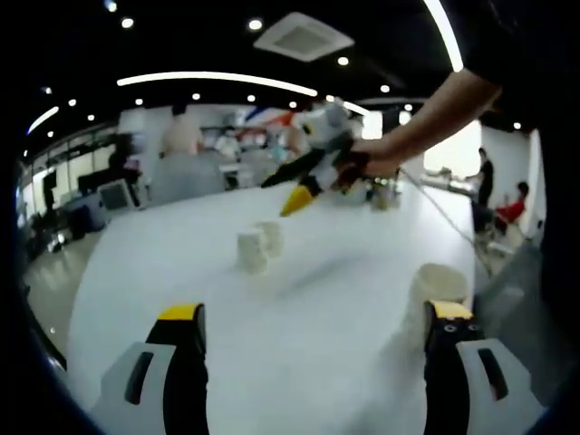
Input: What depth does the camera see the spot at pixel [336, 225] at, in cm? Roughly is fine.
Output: 62 cm
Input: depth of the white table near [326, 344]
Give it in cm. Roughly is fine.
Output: 22 cm
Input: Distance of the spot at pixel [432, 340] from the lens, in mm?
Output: 62 mm
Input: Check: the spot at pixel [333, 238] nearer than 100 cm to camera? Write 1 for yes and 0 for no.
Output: 1
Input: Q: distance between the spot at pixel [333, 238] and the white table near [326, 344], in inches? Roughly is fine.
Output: 13 in
